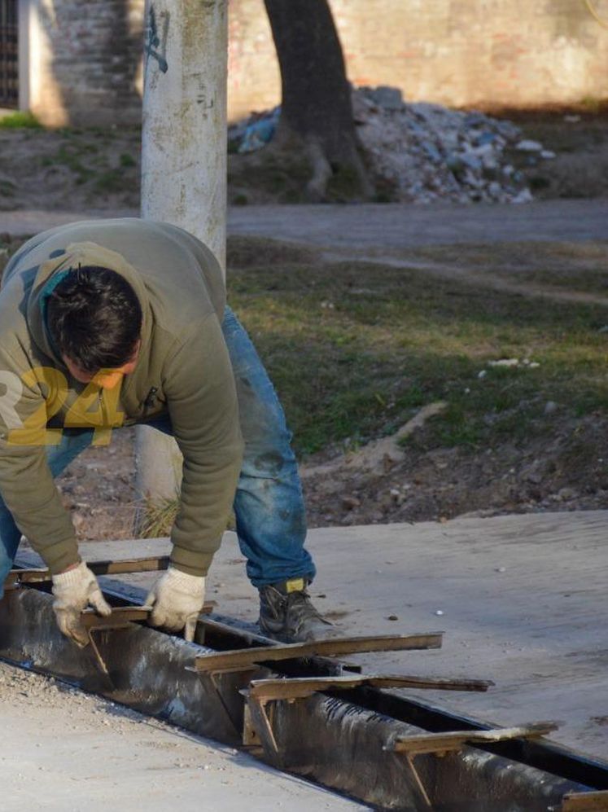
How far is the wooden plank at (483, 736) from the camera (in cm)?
707.0
